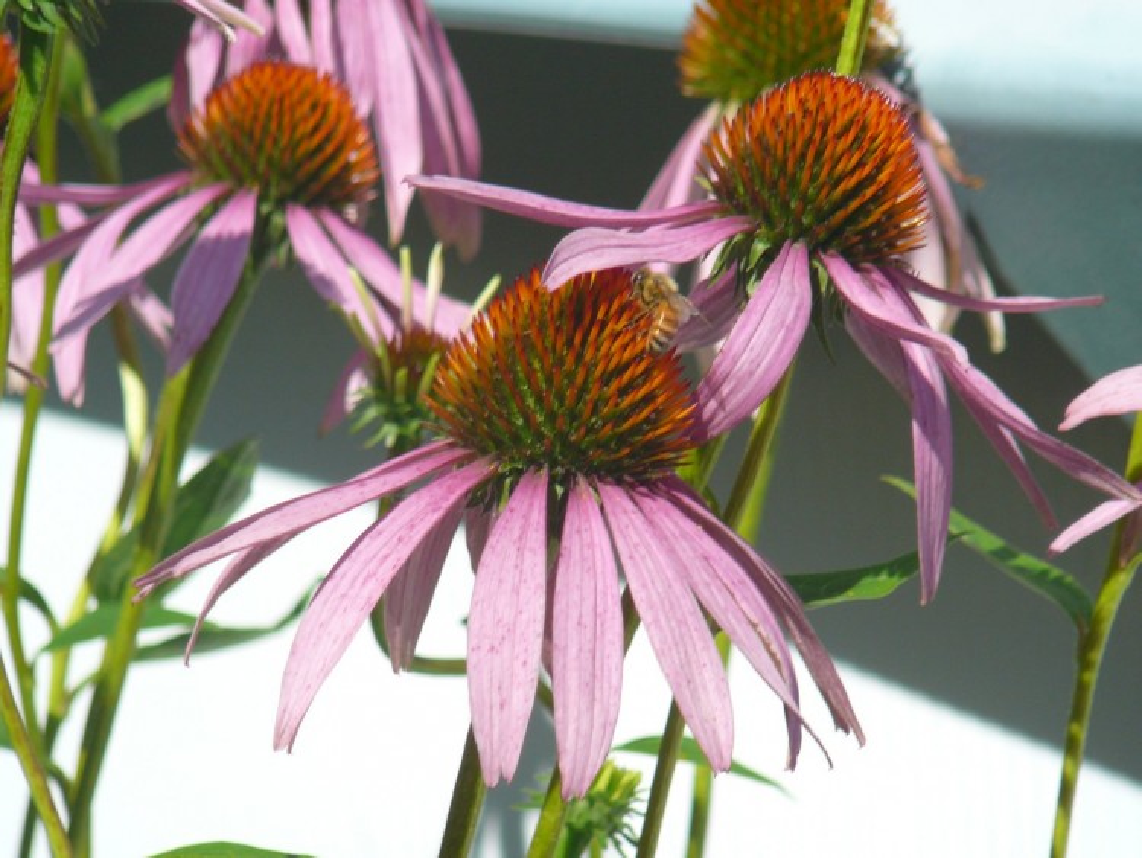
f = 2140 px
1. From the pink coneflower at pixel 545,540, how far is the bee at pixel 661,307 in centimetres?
4.6cm.
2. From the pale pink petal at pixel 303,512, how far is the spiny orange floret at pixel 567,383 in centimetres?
4.9cm.
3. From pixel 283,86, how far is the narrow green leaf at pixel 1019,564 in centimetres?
19.4cm.
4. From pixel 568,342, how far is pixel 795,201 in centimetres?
4.1cm.
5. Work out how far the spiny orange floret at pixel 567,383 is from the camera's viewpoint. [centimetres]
32.2cm.
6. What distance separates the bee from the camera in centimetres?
32.6cm.
